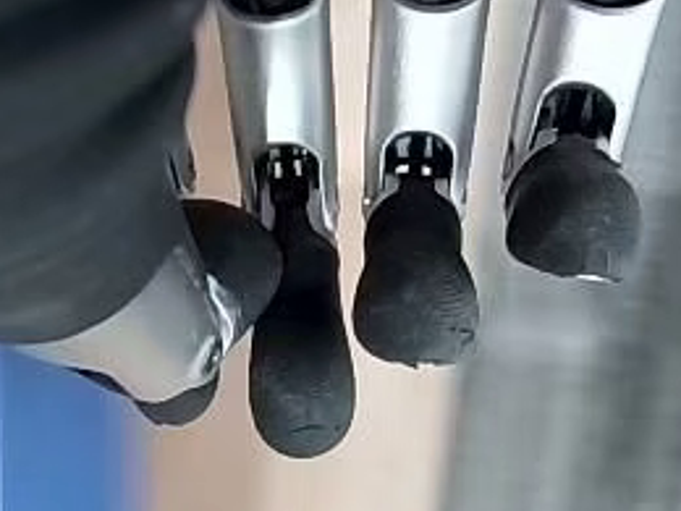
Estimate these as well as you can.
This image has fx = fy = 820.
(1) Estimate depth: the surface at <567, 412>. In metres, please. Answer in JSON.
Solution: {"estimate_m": 0.572}
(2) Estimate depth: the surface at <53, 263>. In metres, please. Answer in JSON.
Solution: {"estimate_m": 0.066}
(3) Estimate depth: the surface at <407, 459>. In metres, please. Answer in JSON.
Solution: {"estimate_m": 0.527}
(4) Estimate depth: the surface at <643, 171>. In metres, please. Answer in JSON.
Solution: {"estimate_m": 0.564}
